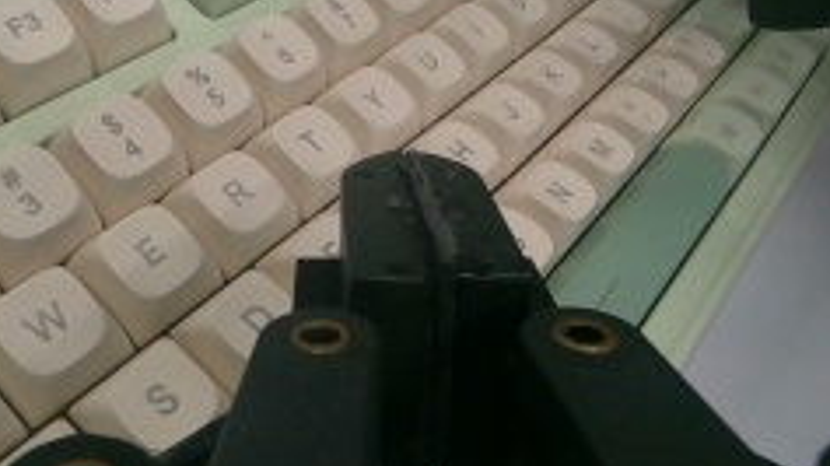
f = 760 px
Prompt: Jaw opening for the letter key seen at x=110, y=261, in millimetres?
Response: Approximately 16 mm.

